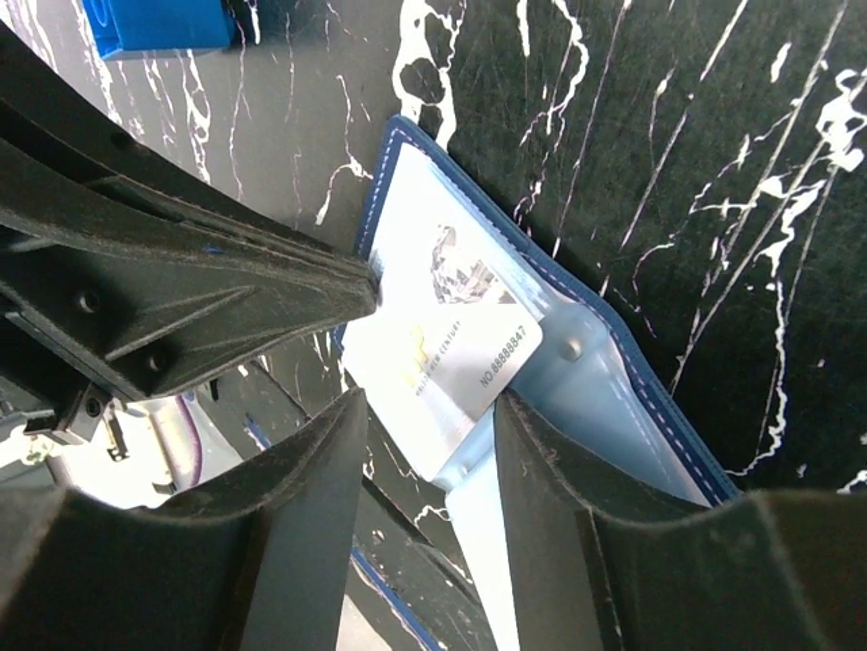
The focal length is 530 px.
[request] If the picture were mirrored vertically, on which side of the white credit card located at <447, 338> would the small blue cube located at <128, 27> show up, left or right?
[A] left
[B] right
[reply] A
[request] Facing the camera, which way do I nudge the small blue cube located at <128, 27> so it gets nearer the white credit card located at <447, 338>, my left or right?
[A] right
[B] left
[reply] B
